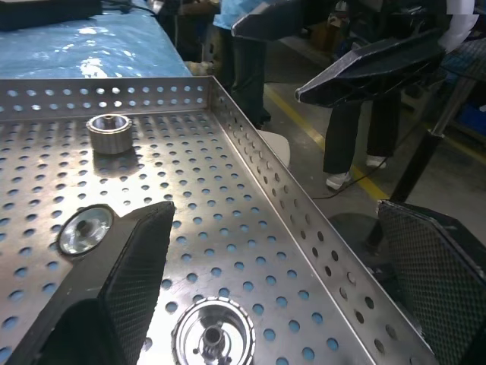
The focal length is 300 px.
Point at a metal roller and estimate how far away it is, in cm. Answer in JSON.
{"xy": [110, 129], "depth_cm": 27.4}
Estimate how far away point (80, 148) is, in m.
0.276
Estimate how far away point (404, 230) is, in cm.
8.8
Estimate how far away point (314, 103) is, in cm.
16.6
